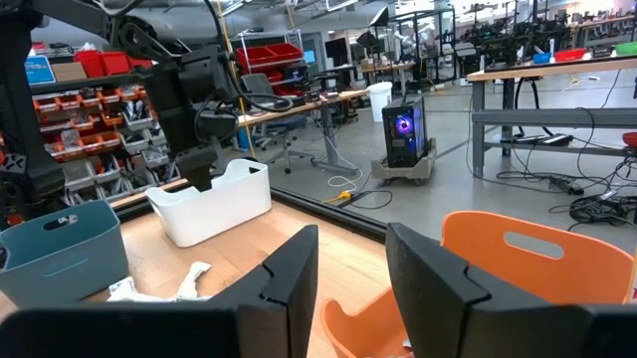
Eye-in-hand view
Does reaching the orange bin at (584, 277) mean moving the hand left or right? Use a full sentence.
The orange bin at (584, 277) is positioned to the gripper's right.

Distance the end effector must still advance to draw level with the orange bin at (584, 277)? Answer in cm. Use a full sentence.
Depth-wise, along the approach, the orange bin at (584, 277) lies in front of the fingers by 10.7 cm.

